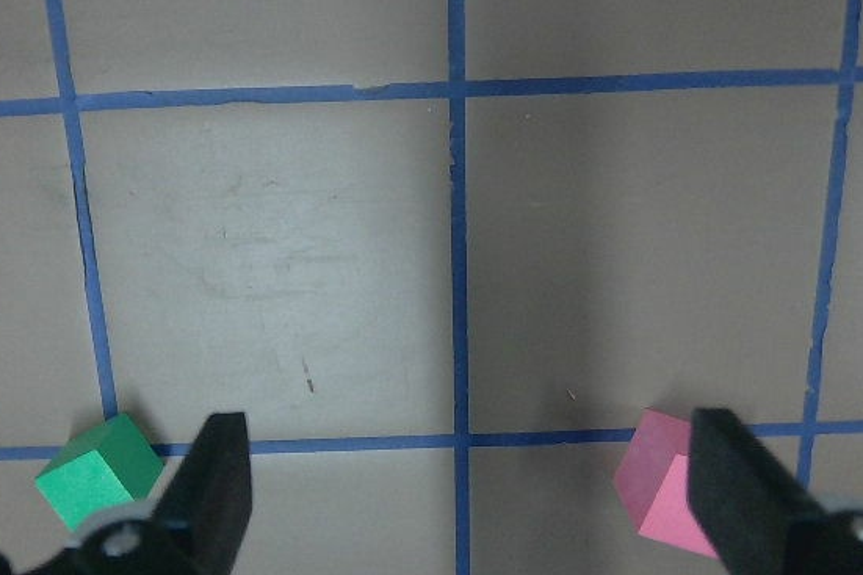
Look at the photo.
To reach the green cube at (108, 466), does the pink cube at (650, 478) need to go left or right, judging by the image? left
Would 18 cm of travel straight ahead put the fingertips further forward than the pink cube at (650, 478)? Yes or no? No.
